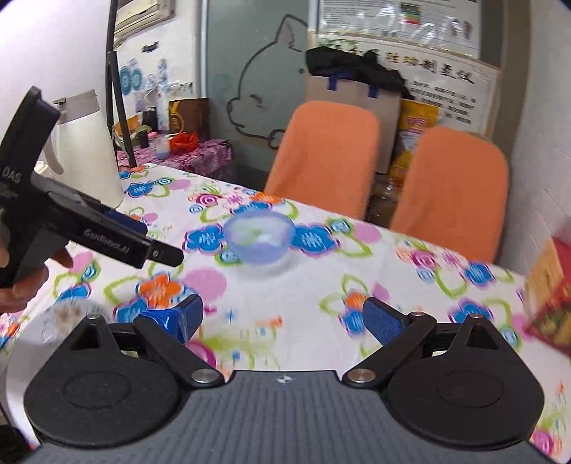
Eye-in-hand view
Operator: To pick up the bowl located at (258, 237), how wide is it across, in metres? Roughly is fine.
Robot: 0.10m, roughly.
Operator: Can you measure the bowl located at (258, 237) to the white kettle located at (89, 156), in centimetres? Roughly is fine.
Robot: Approximately 36cm.
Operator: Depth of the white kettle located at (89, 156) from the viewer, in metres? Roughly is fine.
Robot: Its depth is about 0.38m.
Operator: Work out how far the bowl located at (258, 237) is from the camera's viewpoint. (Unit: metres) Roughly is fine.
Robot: Around 0.41m.
